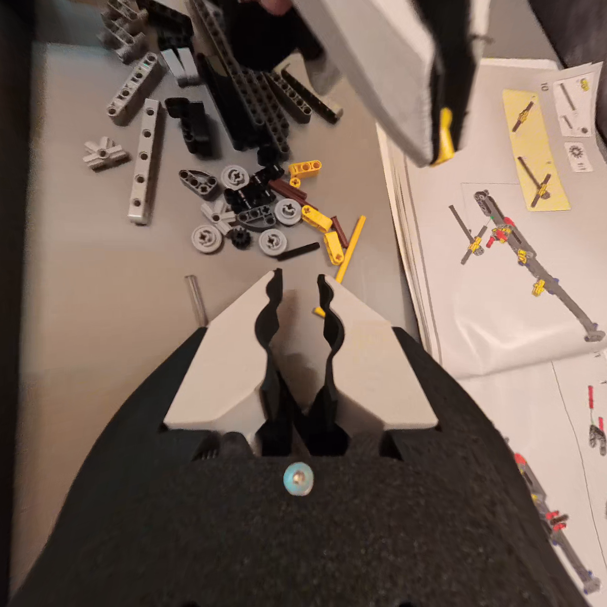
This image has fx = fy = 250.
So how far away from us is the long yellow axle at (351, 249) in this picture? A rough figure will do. Approximately 18 cm.
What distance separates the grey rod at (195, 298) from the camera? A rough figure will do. Roughly 16 cm from the viewpoint.
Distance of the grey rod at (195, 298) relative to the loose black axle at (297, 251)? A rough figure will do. roughly 7 cm
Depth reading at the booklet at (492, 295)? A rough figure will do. It's about 19 cm away.
